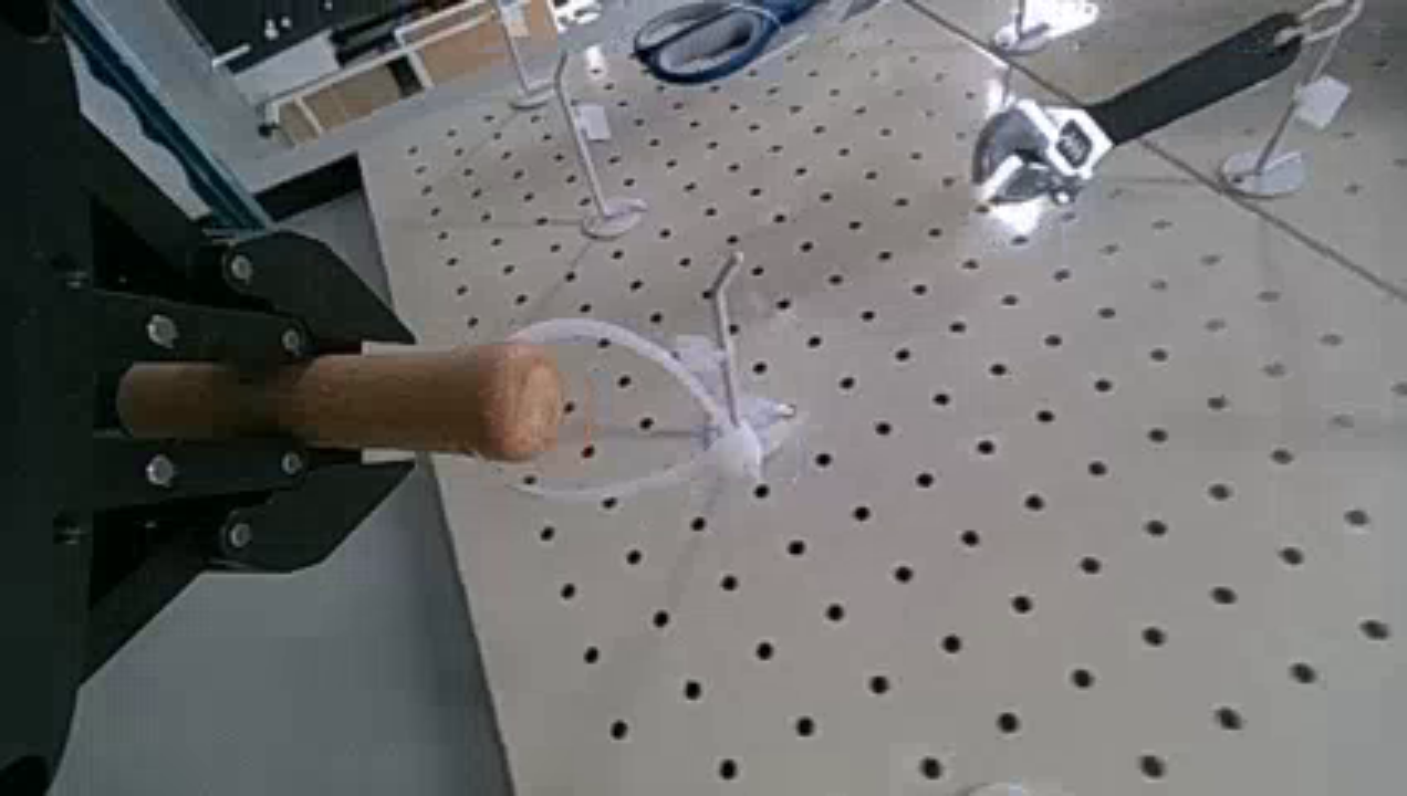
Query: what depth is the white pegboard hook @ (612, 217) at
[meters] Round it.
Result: approximately 0.42 meters
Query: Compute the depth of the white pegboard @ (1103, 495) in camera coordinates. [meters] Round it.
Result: approximately 0.27 meters
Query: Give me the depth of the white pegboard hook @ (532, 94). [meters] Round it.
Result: approximately 0.52 meters
